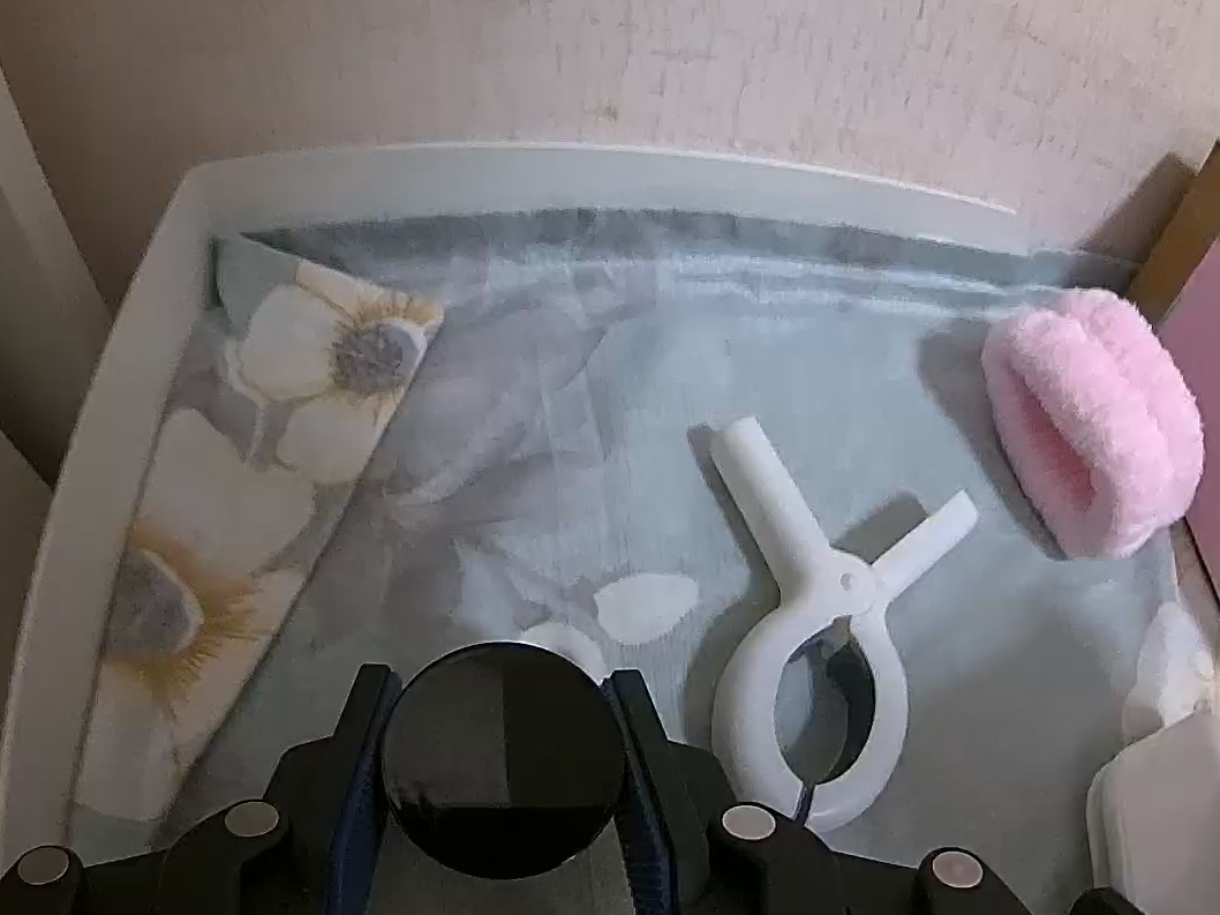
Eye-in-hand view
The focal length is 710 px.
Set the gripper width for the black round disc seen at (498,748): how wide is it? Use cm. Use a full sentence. The breadth of the black round disc seen at (498,748) is about 3.4 centimeters.
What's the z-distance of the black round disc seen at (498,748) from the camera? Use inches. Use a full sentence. The black round disc seen at (498,748) appears at a camera distance of 3.8 inches.
